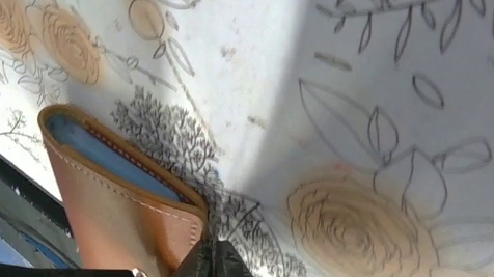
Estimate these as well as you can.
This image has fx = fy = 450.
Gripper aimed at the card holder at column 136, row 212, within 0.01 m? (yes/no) no
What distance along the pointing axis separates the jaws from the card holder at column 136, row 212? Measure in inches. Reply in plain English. The remaining forward travel before the fingers are even with the card holder at column 136, row 212 is 0.5 in.
